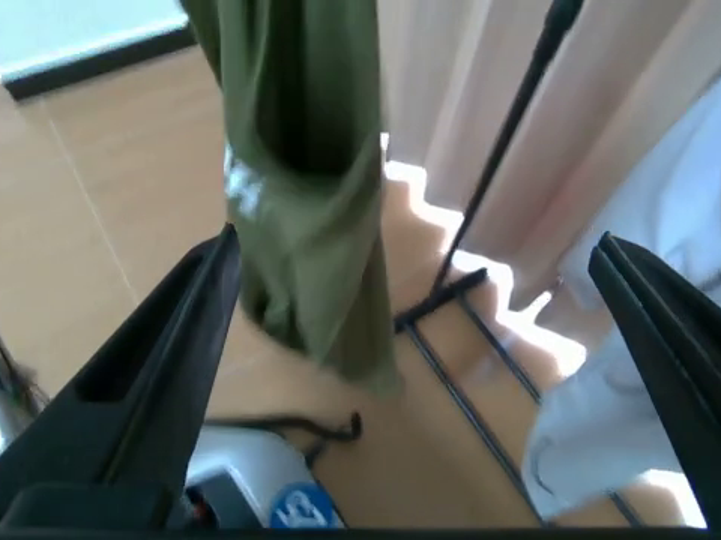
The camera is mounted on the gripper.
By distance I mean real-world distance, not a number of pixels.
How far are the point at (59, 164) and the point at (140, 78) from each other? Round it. Roughly 0.4 m in a straight line.
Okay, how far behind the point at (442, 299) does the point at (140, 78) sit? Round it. Just about 0.3 m.
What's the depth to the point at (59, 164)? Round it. Looks like 1.4 m.
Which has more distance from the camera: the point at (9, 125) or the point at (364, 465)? The point at (9, 125) is farther.
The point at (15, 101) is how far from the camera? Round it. Approximately 1.5 m.
